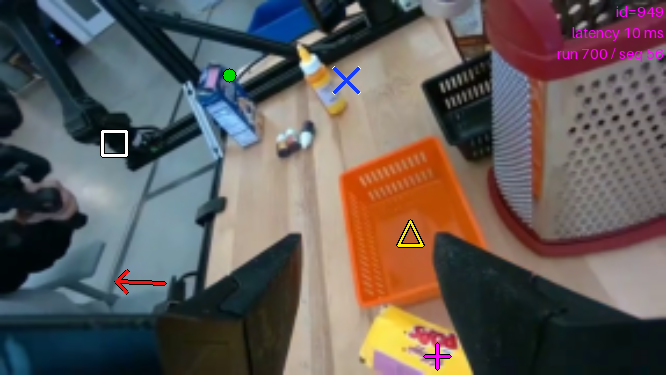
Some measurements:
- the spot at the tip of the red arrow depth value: 2.082 m.
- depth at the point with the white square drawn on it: 0.705 m.
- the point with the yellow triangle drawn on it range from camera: 0.356 m.
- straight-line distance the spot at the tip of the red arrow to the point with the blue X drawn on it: 2.183 m.
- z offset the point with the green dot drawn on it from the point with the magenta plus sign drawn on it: 0.395 m.
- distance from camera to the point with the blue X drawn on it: 0.573 m.
